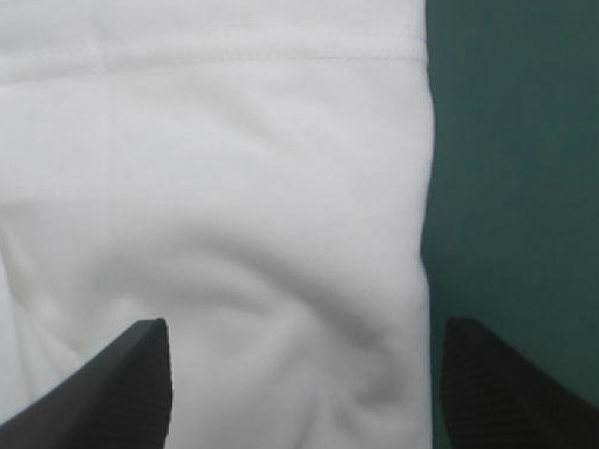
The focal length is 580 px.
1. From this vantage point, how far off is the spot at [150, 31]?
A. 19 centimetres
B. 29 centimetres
A
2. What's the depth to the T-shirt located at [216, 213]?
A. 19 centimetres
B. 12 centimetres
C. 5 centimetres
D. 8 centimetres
A
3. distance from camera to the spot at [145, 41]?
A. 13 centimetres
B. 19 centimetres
B
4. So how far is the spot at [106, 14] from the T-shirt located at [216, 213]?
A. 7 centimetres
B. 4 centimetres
A
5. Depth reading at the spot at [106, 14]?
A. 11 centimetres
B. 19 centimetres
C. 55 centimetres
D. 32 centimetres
B
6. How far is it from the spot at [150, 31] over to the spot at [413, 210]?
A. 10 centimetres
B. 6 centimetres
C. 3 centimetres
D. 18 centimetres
A
